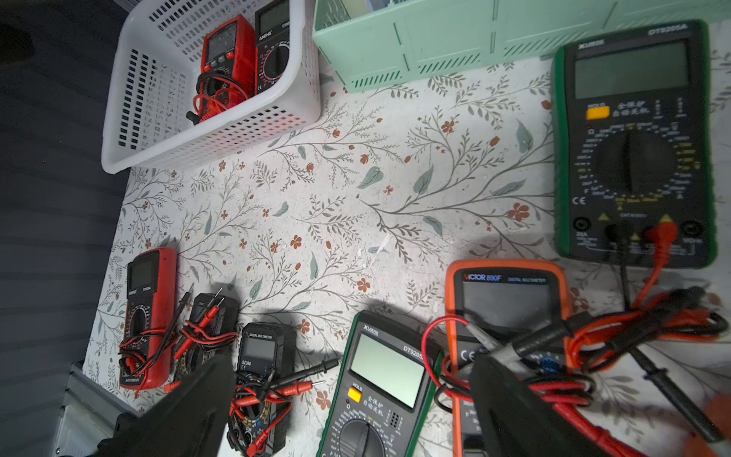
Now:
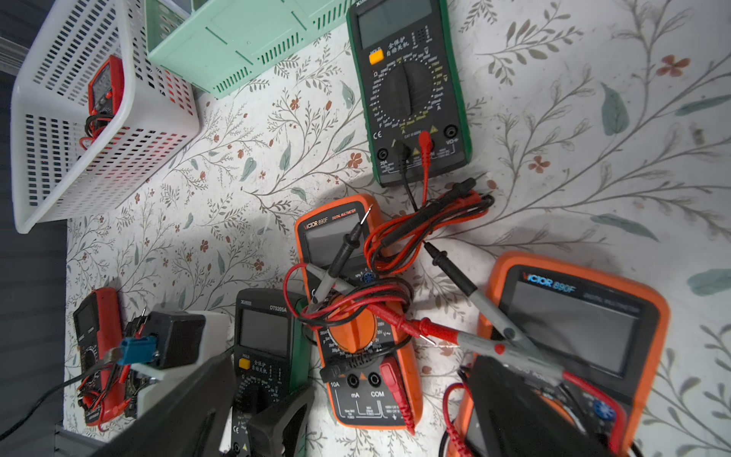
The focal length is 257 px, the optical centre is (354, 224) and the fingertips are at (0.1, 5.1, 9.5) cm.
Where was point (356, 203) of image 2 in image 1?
[547, 273]
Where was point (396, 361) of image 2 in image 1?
out of view
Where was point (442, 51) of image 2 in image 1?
[698, 133]
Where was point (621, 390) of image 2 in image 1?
out of view
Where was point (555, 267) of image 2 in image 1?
out of view
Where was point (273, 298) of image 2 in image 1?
[404, 336]
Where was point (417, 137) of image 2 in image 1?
[647, 223]
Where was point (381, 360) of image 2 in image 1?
out of view
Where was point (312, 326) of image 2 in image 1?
[456, 392]
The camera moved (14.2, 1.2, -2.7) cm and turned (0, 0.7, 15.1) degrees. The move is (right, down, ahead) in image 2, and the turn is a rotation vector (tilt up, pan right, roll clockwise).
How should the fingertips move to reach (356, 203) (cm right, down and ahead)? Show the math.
In image 1: (547, 273)
Lens distortion: small
Without the rotation = (547, 273) rotated by (0, -0.7, -15.1) degrees = (548, 221)
Shift in x = 548 - 356 = 192 px
Pixels from centre = 548 - 354 = 194 px
Depth = (focal length * move right - pixels from centre * move ahead) / shift = (257 * 14.2 - 194 * (-2.7)) / 192 = (3649.4 - (-523.8)) / 192 = 4173.2 / 192 = 21.7 cm
Right of the camera ~ 0.2 cm
Down from the camera ~ -1.6 cm
Offset = (right, down, depth) - fingertips = (0.2, -1.6, 21.7) - (0.1, 5.1, 9.5) = (0.1, -6.7, 12.2) cm
Between the fingers? no
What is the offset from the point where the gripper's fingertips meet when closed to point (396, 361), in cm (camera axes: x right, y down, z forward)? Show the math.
In image 1: out of view, so can't triangulate
Depth ~ 19.4 cm
Right of the camera ~ 3.2 cm
Down from the camera ~ 9.7 cm
Offset = (right, down, depth) - fingertips = (3.2, 9.7, 19.4) - (0.1, 5.1, 9.5) = (3.1, 4.6, 9.9) cm
Between the fingers? no
